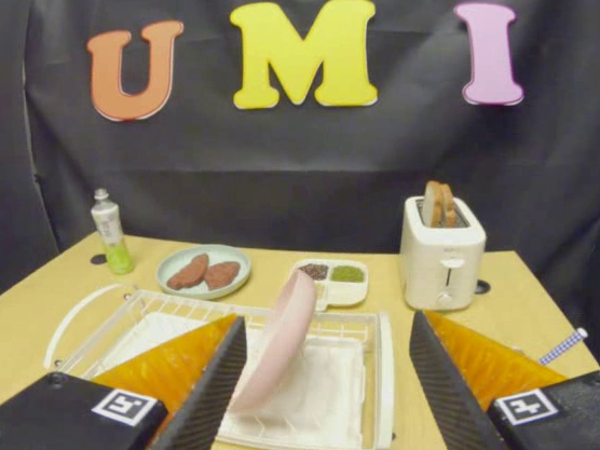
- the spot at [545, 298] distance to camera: 21.8 inches.
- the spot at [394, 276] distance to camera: 28.1 inches.
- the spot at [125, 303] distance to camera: 19.2 inches.
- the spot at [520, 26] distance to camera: 23.5 inches.
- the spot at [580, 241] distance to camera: 31.4 inches.
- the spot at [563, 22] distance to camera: 22.0 inches.
